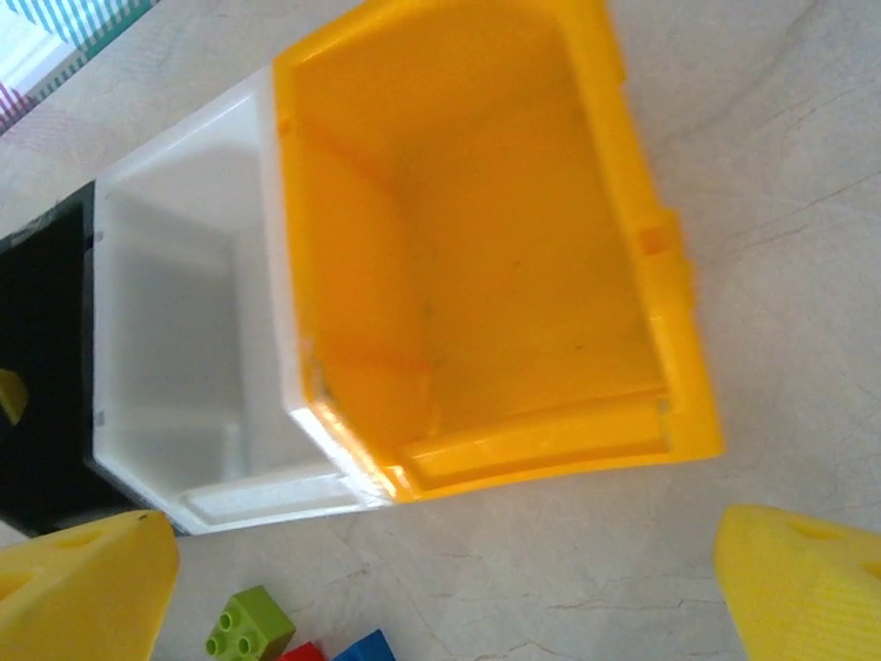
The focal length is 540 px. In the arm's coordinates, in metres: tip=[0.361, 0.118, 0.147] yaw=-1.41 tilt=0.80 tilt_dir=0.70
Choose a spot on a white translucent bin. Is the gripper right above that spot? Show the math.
White translucent bin: pixel (207, 427)
Spot straight below the gripper: (604, 484)
Gap right in the picture ≈ -0.210 m
Gap up in the picture ≈ 0.026 m
Picture right, in the arm's axes = (cos(yaw), sin(yaw)) = (cos(-1.41), sin(-1.41)) = (0.160, -0.987)
Picture up, in the arm's axes = (-sin(yaw), cos(yaw)) = (0.987, 0.160)
Move = gap right * picture right + gap up * picture up = -0.210 * (0.160, -0.987) + 0.026 * (0.987, 0.160) = (-0.008, 0.211) m
Goal = tip + move = (0.361, 0.118) + (-0.008, 0.211) = (0.353, 0.329) m
Distance to move = sqrt((-0.008)^2 + 0.211^2) = 0.211 m
Lined up (within 0.02 m)? 0.211 >= 0.02, so no
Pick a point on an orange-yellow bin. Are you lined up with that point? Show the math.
Orange-yellow bin: pixel (493, 278)
Spot straight below the gripper: (604, 484)
Gap right in the picture ≈ -0.041 m
Gap up in the picture ≈ 0.087 m
Picture right, in the arm's axes = (cos(yaw), sin(yaw)) = (cos(-1.41), sin(-1.41)) = (0.160, -0.987)
Picture up, in the arm's axes = (-sin(yaw), cos(yaw)) = (0.987, 0.160)
Move = gap right * picture right + gap up * picture up = -0.041 * (0.160, -0.987) + 0.087 * (0.987, 0.160) = (0.079, 0.054) m
Goal = tip + move = (0.361, 0.118) + (0.079, 0.054) = (0.440, 0.172) m
Distance to move = sqrt(0.079^2 + 0.054^2) = 0.096 m
Lined up (within 0.02 m)? 0.096 >= 0.02, so no
